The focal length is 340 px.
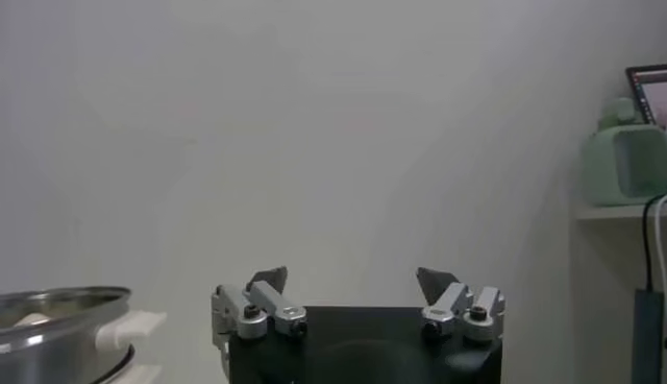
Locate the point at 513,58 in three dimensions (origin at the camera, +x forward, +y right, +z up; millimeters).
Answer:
(623, 323, 247)

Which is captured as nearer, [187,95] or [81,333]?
[81,333]

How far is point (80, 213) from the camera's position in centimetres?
64.6

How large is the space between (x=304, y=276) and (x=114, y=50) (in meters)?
0.577

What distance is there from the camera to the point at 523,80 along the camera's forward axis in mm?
619

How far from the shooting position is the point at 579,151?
1.988 feet

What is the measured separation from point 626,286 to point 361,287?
459 millimetres

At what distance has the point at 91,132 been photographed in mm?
659

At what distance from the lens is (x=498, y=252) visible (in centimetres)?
60.0

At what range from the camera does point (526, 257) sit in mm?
596

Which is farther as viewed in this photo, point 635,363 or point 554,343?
point 554,343

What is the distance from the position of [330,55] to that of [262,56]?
0.431ft

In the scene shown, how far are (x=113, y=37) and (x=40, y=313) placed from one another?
51.8 cm

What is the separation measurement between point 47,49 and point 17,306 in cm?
50.9

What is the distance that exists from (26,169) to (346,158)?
62.2 cm

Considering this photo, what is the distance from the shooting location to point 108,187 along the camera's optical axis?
0.648 m

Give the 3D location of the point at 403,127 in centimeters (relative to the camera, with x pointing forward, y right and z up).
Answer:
(62.2, 12.1, 11.9)

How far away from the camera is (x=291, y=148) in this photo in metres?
0.633

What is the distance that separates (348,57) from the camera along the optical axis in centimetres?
63.7

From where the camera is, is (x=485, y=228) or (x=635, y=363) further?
(x=485, y=228)

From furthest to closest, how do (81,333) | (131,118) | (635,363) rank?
(131,118) → (635,363) → (81,333)

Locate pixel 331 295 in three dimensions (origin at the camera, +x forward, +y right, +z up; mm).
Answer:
(610, -10, -183)

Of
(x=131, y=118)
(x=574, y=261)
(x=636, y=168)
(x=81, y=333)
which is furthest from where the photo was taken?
(x=131, y=118)
